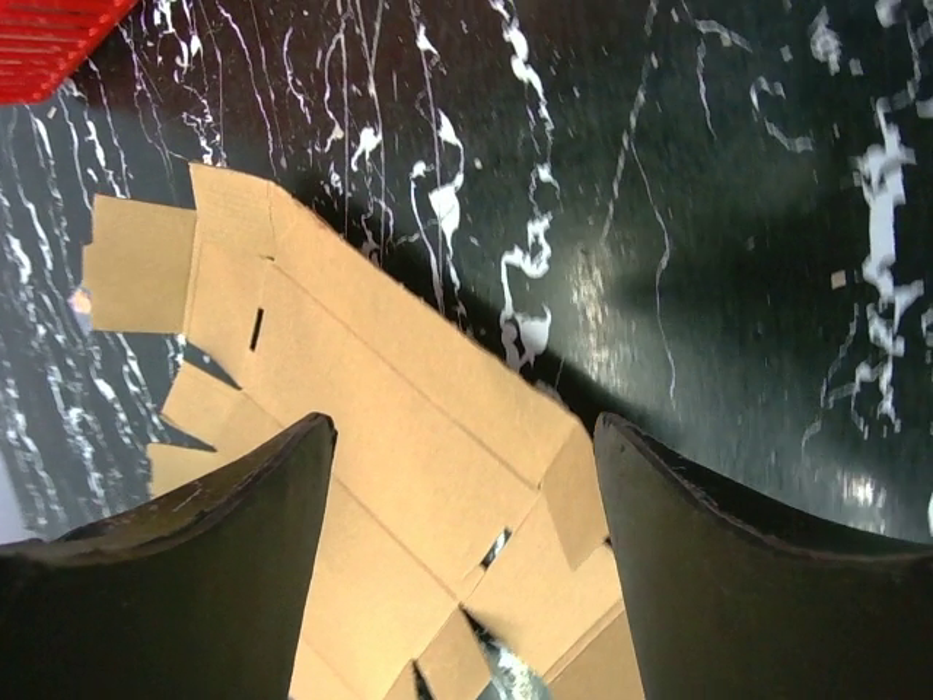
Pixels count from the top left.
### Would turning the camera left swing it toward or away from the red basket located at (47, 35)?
toward

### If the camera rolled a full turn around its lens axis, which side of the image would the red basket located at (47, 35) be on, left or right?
left

